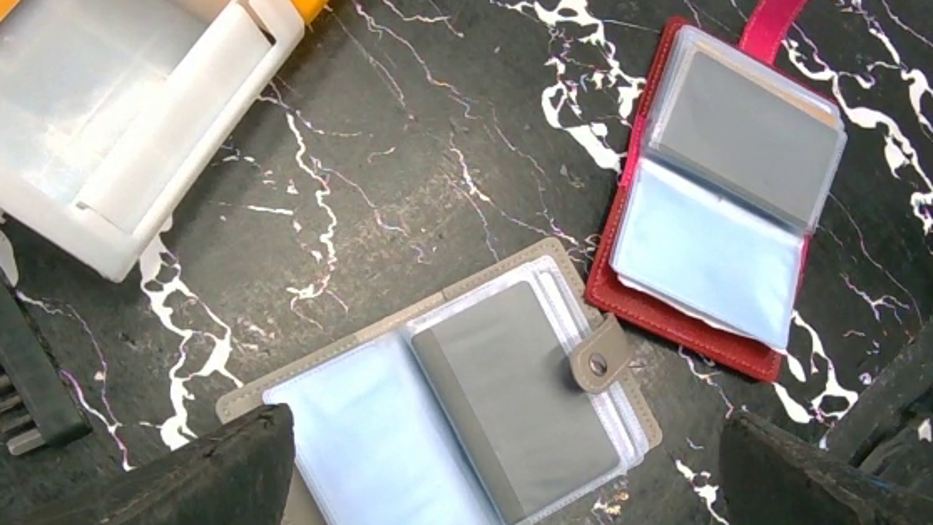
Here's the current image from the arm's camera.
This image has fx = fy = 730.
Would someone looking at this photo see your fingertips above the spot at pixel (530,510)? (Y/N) Y.
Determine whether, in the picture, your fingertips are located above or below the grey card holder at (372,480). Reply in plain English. The fingertips appear above the grey card holder at (372,480) in the picture.
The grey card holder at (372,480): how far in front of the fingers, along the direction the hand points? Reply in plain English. Along the gripper's pointing direction, the grey card holder at (372,480) lies ahead of the fingertips by 46 millimetres.
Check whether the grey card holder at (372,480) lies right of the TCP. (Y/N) N
